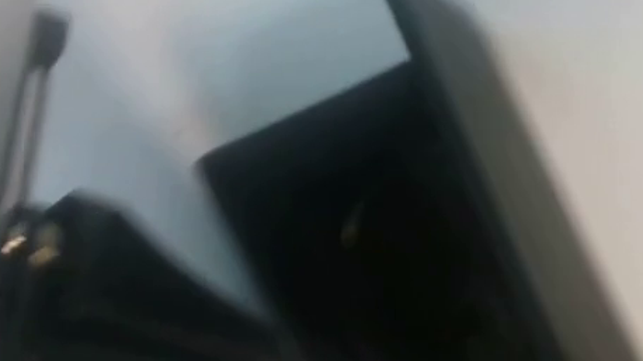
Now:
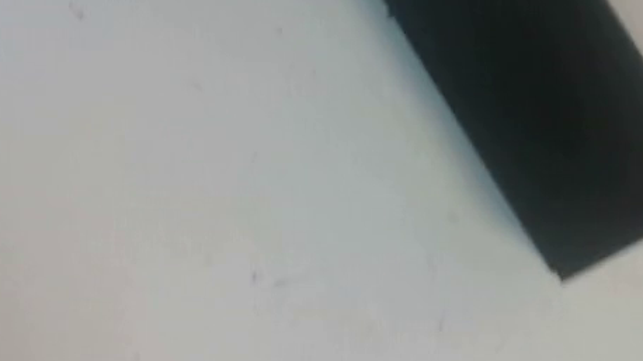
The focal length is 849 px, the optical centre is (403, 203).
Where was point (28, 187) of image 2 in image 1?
out of view
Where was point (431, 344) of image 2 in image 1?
out of view
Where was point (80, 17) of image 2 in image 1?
out of view
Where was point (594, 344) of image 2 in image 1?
out of view
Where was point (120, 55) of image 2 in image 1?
out of view
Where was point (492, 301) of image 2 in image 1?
out of view
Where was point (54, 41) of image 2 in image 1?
out of view
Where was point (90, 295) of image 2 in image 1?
out of view
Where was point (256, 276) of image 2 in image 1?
out of view
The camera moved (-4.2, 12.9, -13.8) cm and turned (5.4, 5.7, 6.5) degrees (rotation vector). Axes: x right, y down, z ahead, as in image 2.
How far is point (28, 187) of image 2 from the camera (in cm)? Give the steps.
Same point in image 1: out of view, so can't triangulate
Depth by eye ≈ 35.9 cm
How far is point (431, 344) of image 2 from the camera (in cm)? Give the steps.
Same point in image 1: out of view, so can't triangulate
Depth by eye ≈ 33.9 cm
